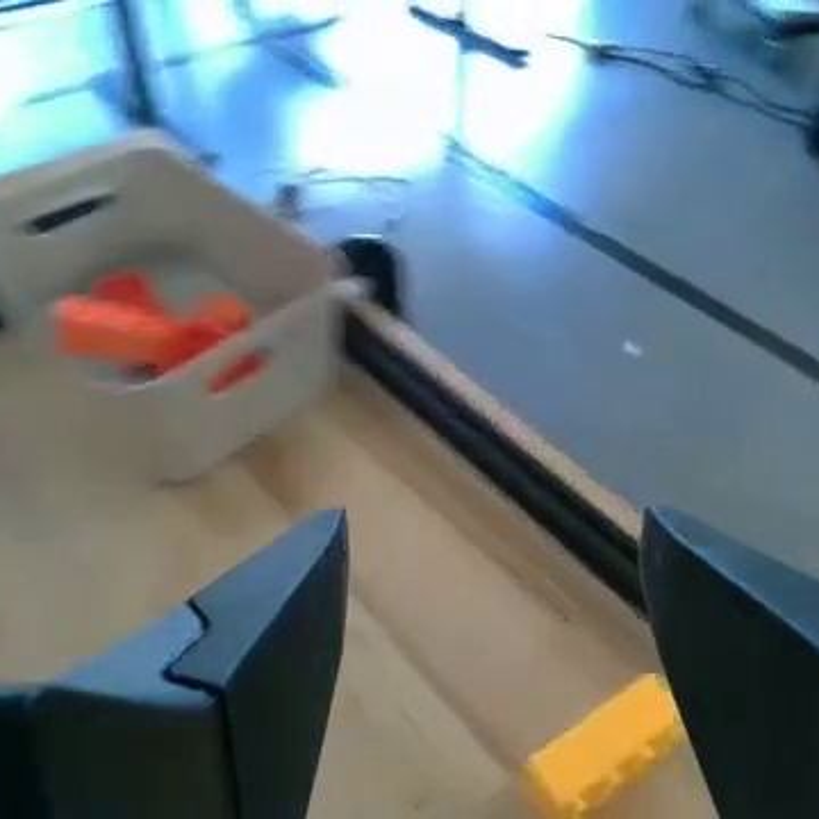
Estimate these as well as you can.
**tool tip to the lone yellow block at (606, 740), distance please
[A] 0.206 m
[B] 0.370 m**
[A] 0.206 m

